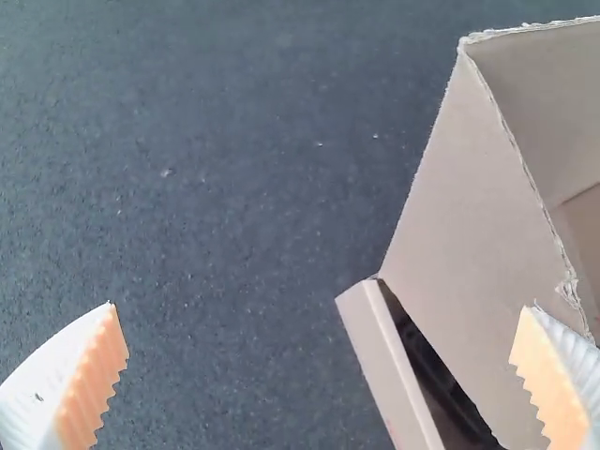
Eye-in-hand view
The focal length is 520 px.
Measured in 3D, the distance from point 345,30 to point 211,268 is 0.186 m.
Point 262,307 lies at roughly 0.287 m from the camera.
From the lens, point 210,295 is about 0.285 m away.
